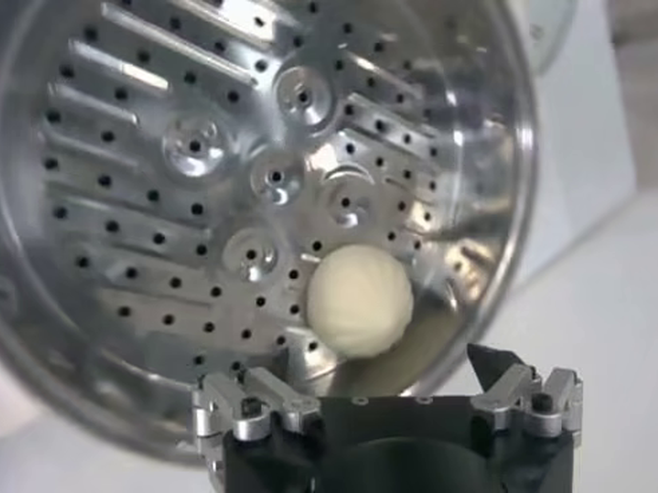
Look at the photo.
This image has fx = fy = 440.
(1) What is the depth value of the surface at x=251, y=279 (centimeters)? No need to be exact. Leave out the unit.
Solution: 28
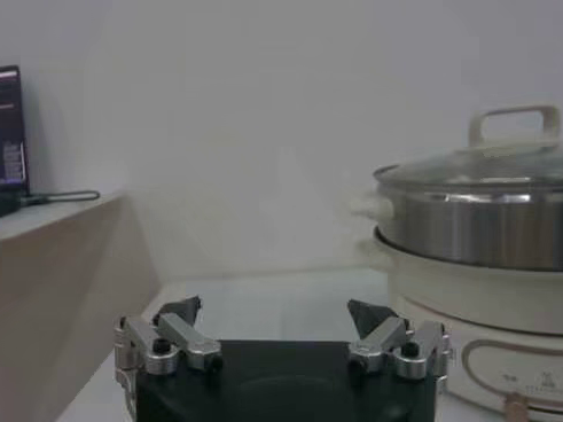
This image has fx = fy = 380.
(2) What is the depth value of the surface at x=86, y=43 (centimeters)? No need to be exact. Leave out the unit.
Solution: 71
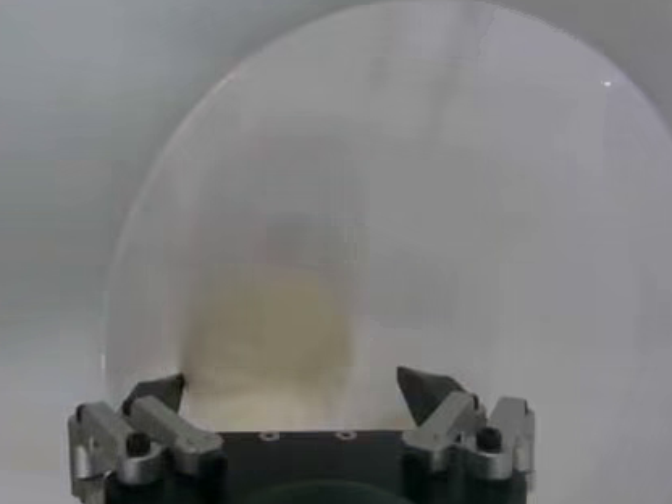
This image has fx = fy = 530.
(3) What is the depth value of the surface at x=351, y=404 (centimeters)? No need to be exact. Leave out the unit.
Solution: 27
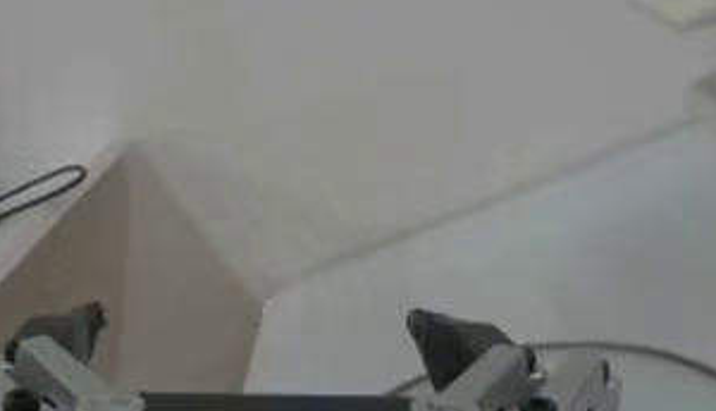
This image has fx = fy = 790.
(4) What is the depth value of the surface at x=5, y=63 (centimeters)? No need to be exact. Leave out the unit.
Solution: 72
